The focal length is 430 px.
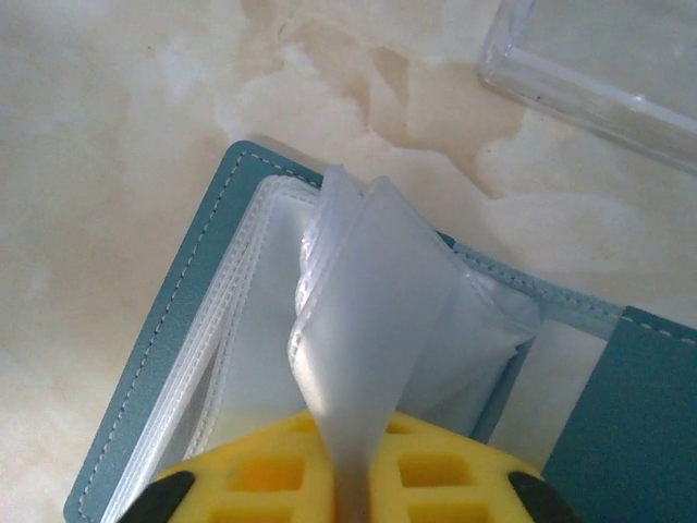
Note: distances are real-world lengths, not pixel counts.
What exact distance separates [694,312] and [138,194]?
5.48 inches

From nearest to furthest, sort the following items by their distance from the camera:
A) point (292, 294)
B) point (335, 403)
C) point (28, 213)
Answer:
point (335, 403), point (292, 294), point (28, 213)

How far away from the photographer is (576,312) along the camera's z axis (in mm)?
87

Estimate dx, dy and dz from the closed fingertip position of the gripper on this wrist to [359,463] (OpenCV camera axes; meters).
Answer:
(0.001, -0.003, -0.024)

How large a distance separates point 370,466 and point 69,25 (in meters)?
0.128

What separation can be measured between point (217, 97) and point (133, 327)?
6.2 cm

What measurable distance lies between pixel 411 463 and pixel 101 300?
8.7 cm

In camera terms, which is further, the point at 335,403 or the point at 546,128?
the point at 546,128

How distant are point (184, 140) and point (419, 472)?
9.3 centimetres

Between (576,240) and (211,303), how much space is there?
8.8 centimetres

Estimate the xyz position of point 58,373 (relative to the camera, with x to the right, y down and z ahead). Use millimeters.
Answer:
(-76, 28, 110)

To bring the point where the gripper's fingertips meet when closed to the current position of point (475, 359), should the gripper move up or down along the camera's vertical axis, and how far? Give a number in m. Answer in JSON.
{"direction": "up", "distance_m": 0.017}

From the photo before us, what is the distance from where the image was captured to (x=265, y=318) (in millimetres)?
92

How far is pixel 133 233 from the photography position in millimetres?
109

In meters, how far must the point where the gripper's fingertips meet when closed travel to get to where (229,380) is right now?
0.029

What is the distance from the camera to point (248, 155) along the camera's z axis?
104mm

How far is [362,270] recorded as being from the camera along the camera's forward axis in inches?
2.84

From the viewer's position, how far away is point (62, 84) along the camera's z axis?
0.110 metres

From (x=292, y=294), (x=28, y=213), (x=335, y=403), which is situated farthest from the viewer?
(x=28, y=213)

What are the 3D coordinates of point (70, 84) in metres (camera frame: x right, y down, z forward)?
(-0.072, -0.047, 0.110)

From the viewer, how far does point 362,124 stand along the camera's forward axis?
0.105 meters

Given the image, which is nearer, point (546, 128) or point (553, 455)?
point (553, 455)

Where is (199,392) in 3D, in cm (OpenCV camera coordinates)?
(-3.5, 3.0, 10.0)

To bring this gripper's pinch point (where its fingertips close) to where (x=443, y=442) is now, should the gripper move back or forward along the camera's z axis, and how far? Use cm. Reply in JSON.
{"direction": "back", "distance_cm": 2.1}

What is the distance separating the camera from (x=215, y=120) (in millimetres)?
108

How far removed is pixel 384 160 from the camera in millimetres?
105

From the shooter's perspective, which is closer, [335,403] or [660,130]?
[335,403]
